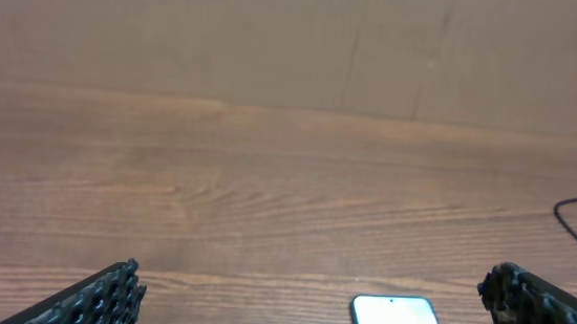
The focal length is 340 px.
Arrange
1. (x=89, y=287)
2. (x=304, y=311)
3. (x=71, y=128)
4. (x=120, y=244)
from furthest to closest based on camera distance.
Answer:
(x=71, y=128) → (x=120, y=244) → (x=304, y=311) → (x=89, y=287)

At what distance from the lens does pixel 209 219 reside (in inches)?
14.96

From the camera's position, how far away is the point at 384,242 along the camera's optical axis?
38.0 cm

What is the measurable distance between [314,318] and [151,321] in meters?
0.14

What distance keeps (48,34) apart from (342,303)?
60.4cm

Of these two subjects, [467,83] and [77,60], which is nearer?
[77,60]

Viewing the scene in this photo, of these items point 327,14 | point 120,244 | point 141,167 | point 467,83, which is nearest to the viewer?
point 120,244

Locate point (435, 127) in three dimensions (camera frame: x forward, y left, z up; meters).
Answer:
(0.646, -0.285, 0.067)

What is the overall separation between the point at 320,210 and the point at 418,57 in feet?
1.21

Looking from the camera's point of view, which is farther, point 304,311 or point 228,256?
point 228,256

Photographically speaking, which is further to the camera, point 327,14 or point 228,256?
point 327,14

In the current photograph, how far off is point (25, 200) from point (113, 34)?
0.31 m

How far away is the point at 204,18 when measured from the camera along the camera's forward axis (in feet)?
1.82

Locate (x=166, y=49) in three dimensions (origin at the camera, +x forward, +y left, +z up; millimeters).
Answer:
(580, 205, 189)

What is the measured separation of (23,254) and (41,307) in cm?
32.4

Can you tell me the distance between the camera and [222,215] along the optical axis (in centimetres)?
38.9

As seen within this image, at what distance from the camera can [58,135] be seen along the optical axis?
0.48m

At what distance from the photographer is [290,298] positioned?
311 mm

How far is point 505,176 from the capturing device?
0.53 meters

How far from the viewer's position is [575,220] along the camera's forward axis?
0.45 metres

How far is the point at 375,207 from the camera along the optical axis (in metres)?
0.43

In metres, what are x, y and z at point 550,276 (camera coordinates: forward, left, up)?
(0.366, -0.292, -0.128)

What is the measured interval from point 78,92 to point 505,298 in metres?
0.67
